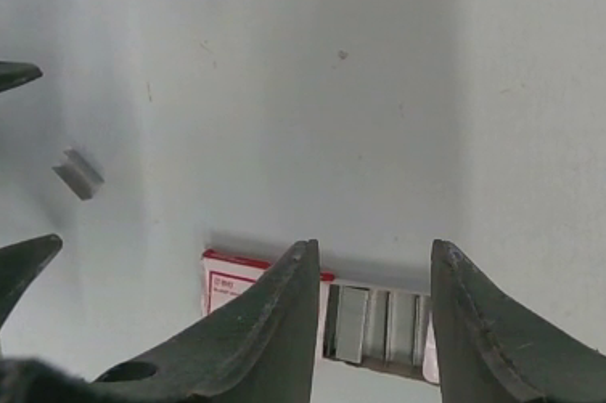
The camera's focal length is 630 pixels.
What direction, left or right, puts the gripper in line with the grey scrap?

left

Range to the grey scrap?

It's 33.8 centimeters away.

